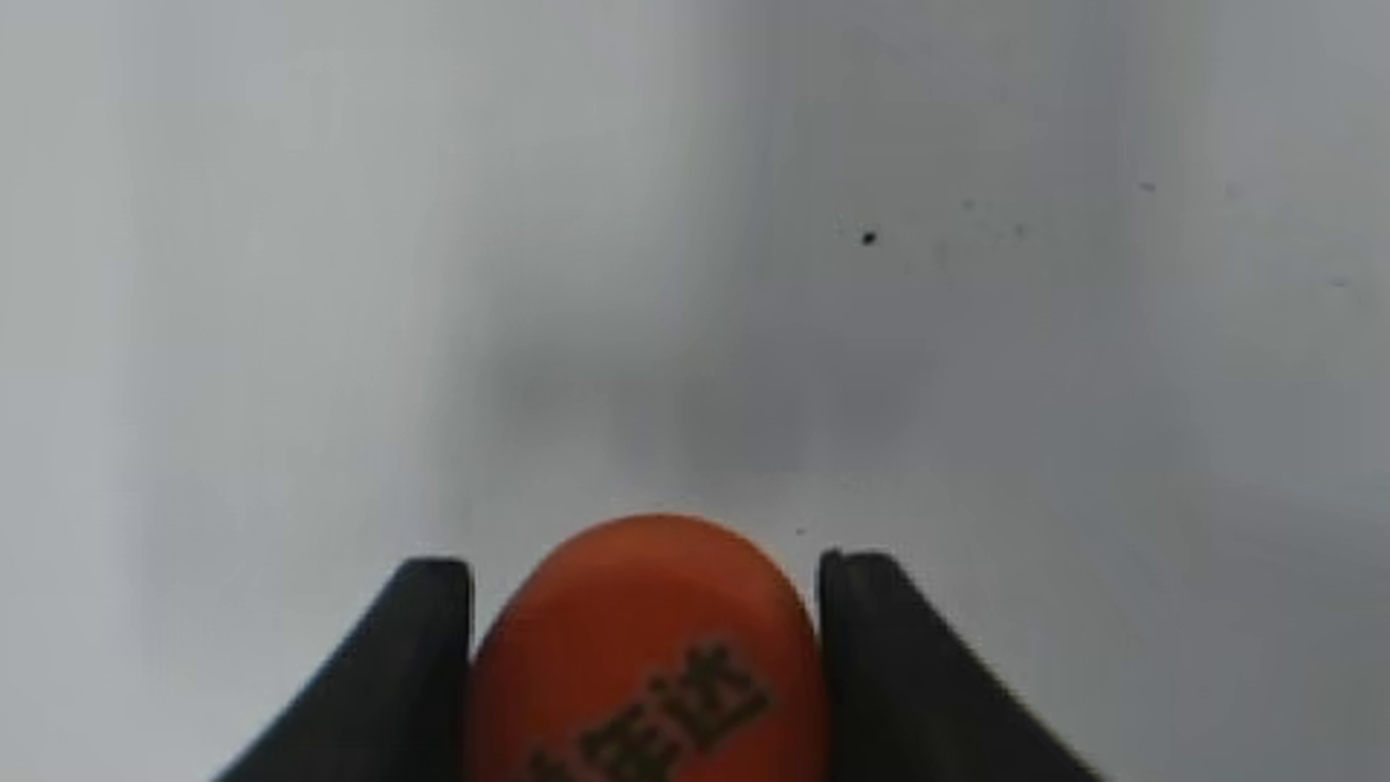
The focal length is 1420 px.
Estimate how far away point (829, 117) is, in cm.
13.9
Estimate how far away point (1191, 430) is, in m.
0.139
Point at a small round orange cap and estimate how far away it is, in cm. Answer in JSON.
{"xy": [647, 722], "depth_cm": 10.4}
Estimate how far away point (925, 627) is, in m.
0.103
